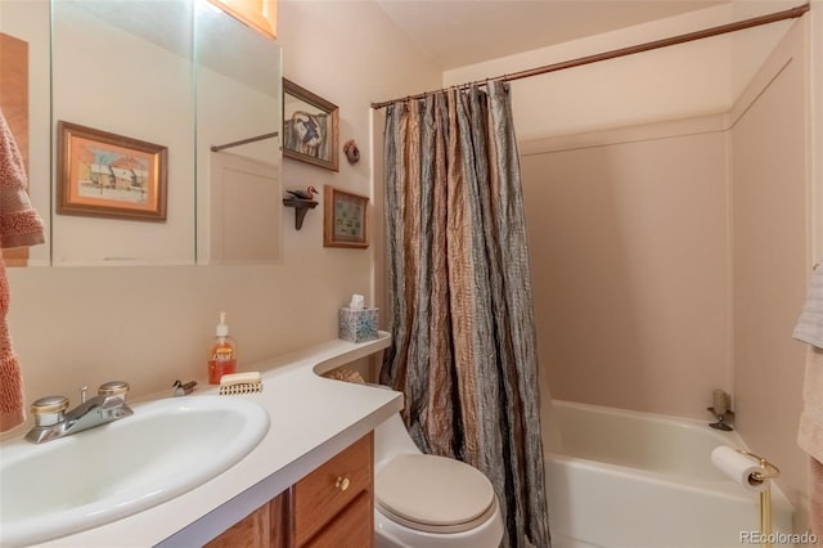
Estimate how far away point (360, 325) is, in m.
1.56
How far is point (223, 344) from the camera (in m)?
1.05
